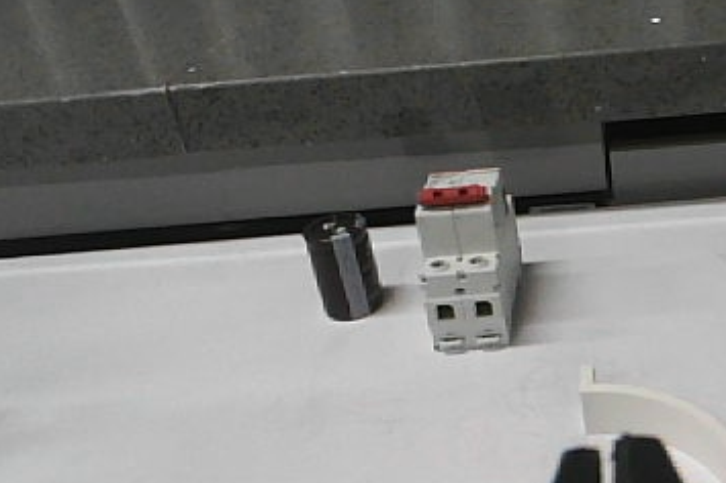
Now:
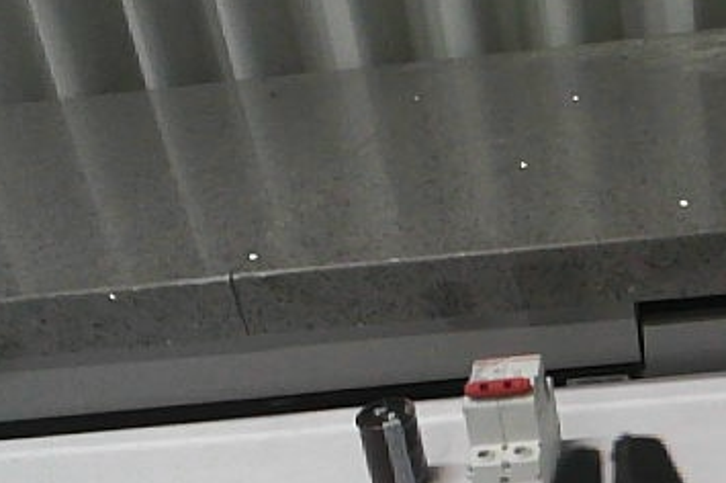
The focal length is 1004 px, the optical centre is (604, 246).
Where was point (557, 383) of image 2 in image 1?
[519, 209]
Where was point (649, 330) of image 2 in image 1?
[616, 156]
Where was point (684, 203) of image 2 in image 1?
[655, 20]
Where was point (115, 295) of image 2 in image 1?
[44, 107]
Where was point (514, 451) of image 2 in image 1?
[470, 261]
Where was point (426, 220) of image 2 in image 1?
[379, 36]
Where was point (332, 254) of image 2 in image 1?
[277, 67]
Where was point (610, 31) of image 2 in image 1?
out of view
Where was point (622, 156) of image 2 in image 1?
out of view
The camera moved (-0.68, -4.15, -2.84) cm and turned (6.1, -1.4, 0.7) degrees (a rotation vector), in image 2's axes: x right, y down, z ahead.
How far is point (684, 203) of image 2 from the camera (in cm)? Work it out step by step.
Same point in image 1: (655, 20)
Lens distortion: small
Without the rotation = (655, 20) rotated by (-6.1, 1.4, -0.7) degrees = (676, 129)
Shift in y = 129 - 203 = -74 px
Pixels from centre = 129 - 246 = -117 px
Depth = (focal length * move down - pixels from centre * move ahead) / shift = (1004 * (-4.15) - (-117) * (-2.84)) / (-74) = (-4166.6 - 332.28) / (-74) = -4498.88 / (-74) = 60.8 cm
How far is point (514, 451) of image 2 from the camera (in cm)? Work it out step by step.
Same point in image 1: (470, 261)
Lens distortion: small
Without the rotation = (470, 261) rotated by (-6.1, 1.4, -0.7) degrees = (495, 370)
Shift in y = 370 - 451 = -81 px
Pixels from centre = 370 - 246 = 124 px
Depth = (focal length * move down - pixels from centre * move ahead) / shift = (1004 * (-4.15) - 124 * (-2.84)) / (-81) = (-4166.6 - (-352.16)) / (-81) = -3814.44 / (-81) = 47.1 cm
